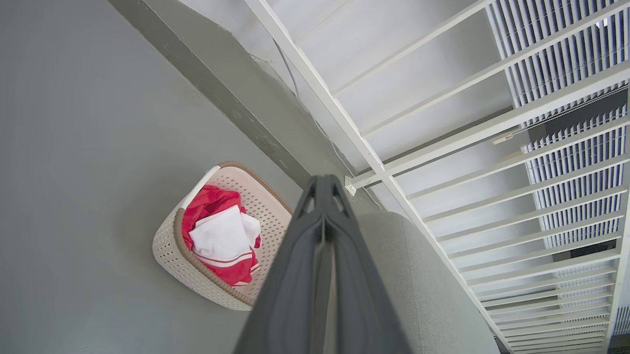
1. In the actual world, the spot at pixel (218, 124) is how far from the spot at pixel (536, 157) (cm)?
Close to 104.9 centimetres.
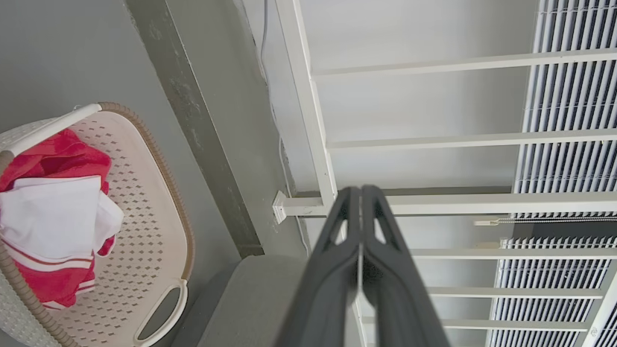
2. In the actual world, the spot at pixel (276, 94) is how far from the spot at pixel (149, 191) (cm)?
Close to 59.8 centimetres.
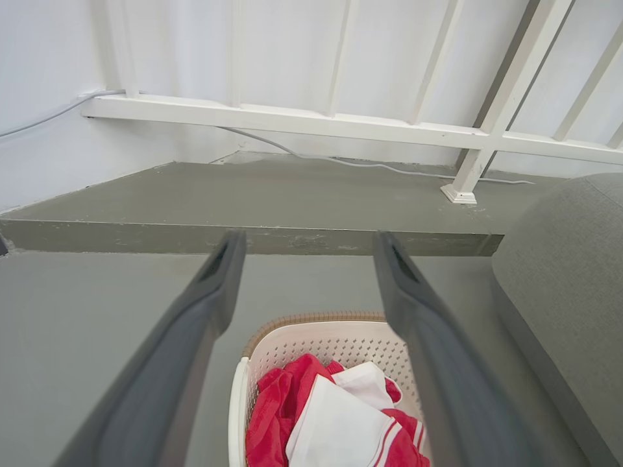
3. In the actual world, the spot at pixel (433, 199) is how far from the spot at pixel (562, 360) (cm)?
Close to 44.6 centimetres.
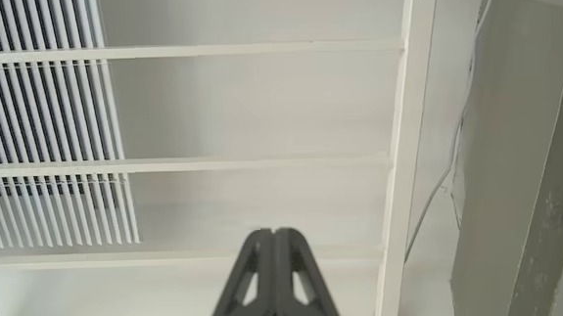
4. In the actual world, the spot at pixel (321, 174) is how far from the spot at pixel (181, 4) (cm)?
Close to 45.6 centimetres.
